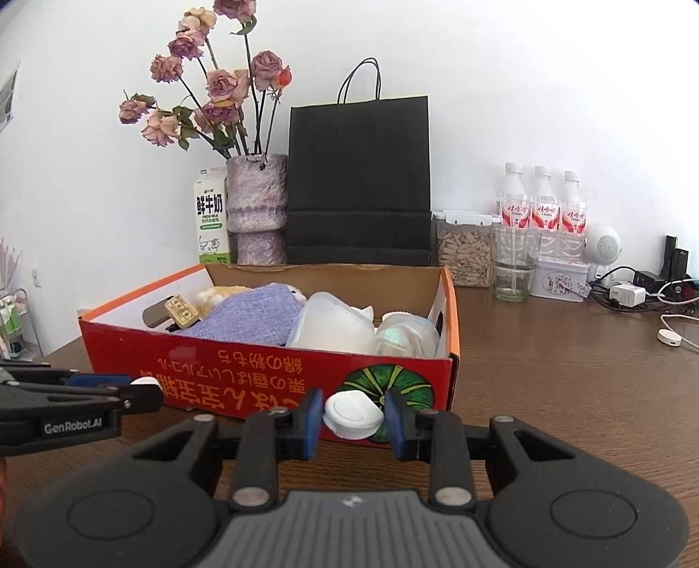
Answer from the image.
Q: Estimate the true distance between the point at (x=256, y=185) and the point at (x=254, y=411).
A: 48.4 centimeters
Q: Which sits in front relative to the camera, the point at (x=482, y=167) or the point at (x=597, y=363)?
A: the point at (x=597, y=363)
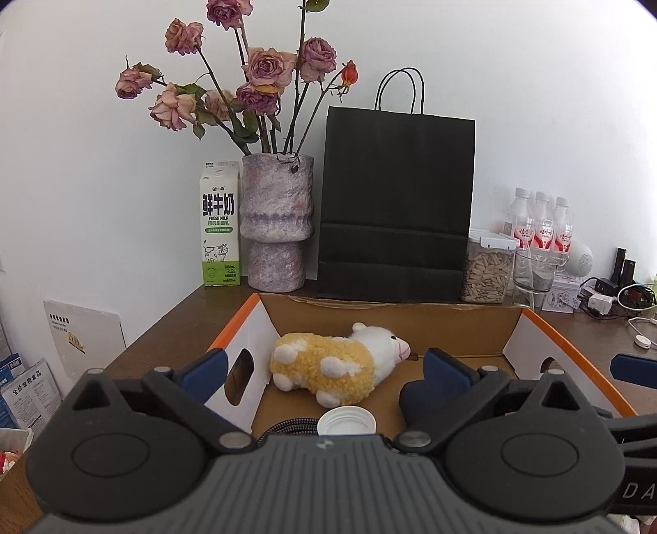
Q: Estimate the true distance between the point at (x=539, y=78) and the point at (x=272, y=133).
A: 62.8 centimeters
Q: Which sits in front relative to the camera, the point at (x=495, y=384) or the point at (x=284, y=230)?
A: the point at (x=495, y=384)
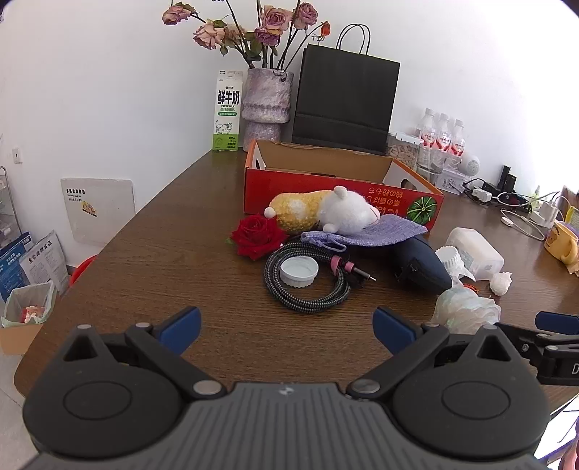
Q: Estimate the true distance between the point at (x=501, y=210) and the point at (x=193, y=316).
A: 89.0 centimeters
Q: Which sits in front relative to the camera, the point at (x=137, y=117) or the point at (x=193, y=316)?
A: the point at (x=193, y=316)
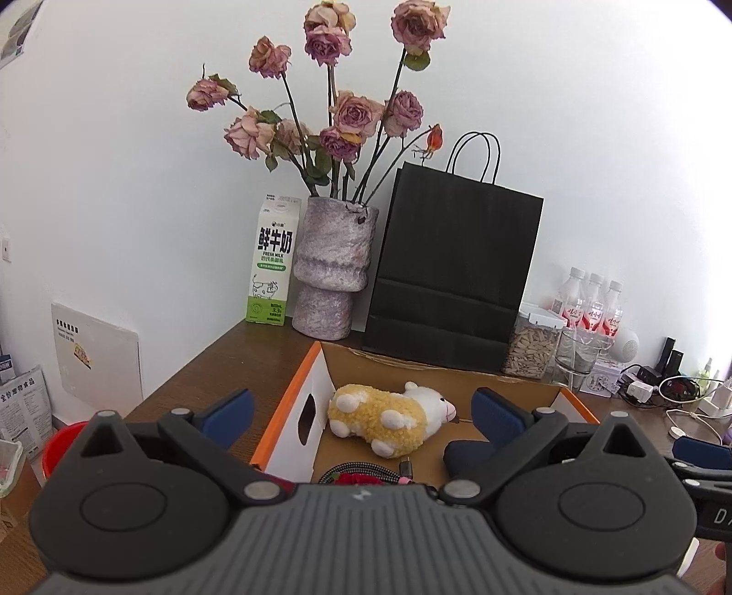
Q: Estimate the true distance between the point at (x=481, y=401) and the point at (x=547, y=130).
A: 69.6 centimeters
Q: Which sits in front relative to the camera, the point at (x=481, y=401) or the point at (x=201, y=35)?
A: the point at (x=481, y=401)
